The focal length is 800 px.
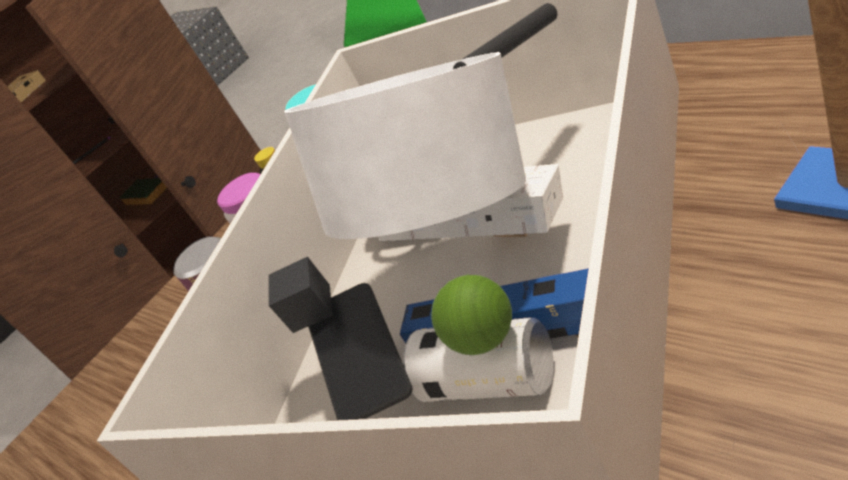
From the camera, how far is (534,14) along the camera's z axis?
86.7 cm

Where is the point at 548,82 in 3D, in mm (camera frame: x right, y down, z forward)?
(155, -196, 999)

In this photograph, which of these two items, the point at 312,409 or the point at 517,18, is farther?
the point at 517,18

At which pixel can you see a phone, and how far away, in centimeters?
(359, 356), 73.1 centimeters

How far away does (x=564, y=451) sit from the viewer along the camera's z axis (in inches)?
19.07

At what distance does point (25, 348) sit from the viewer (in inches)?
100.44

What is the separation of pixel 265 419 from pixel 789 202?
1.789 ft

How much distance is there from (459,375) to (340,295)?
0.161 m

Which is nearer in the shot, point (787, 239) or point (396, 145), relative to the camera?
point (396, 145)

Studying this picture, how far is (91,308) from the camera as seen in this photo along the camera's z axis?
1757mm

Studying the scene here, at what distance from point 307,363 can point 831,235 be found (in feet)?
1.741

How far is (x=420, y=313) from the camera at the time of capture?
78.0 centimetres

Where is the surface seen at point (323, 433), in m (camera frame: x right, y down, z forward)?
(-0.068, 0.131, 0.542)

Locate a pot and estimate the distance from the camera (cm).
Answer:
(415, 142), 63.8 cm

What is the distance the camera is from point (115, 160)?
2059mm

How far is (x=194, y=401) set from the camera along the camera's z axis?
73.0cm

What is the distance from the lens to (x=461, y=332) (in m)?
0.637

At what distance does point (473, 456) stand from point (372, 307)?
10.82 inches

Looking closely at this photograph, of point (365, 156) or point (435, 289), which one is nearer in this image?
point (365, 156)
